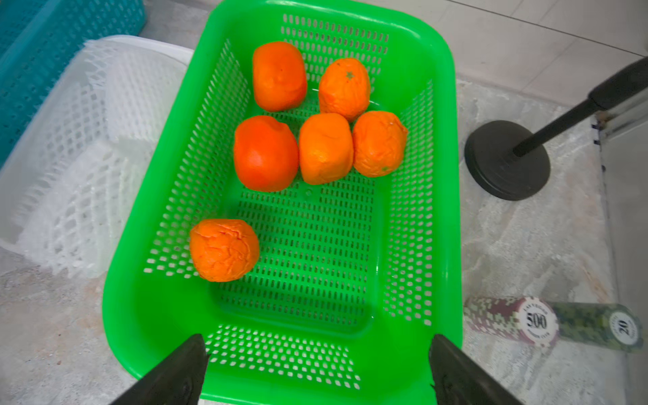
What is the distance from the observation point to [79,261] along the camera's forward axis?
0.203 metres

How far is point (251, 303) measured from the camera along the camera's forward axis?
25.9 centimetres

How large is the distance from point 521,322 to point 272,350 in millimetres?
229

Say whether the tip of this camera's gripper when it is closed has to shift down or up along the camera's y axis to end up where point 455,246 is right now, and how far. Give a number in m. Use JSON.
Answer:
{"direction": "up", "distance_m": 0.025}

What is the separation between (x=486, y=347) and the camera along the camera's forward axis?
0.870ft

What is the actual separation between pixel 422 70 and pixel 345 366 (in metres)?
0.315

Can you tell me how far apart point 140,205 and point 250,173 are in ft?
0.323

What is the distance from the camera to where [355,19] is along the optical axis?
0.267 meters

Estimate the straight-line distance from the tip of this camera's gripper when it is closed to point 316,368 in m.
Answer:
0.110

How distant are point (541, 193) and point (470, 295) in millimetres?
188

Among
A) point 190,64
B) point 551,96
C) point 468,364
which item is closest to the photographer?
point 468,364

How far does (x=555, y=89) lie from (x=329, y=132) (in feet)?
1.373

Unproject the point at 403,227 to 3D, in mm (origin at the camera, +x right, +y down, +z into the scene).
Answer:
(99, 14, 250)

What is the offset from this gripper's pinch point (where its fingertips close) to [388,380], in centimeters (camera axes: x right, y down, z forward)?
(5.9, 7.3, 8.7)

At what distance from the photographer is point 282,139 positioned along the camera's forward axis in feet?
0.773

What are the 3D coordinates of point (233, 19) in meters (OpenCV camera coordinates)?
(-0.089, -0.200, 0.250)

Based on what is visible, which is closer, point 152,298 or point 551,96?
point 152,298

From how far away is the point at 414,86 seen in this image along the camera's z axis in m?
0.290

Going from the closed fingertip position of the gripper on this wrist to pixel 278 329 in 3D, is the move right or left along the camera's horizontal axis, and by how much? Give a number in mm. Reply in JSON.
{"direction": "left", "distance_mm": 39}

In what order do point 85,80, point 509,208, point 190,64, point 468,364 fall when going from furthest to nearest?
point 509,208 > point 85,80 > point 190,64 > point 468,364

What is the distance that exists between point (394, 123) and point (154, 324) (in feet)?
0.947

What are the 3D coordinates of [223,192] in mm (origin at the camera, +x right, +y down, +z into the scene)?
(-110, -25, 276)

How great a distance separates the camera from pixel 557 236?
0.309m

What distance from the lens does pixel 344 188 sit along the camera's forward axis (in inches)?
11.94

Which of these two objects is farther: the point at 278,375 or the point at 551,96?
the point at 551,96

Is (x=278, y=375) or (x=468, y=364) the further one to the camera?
(x=278, y=375)

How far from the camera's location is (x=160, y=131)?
0.218 metres
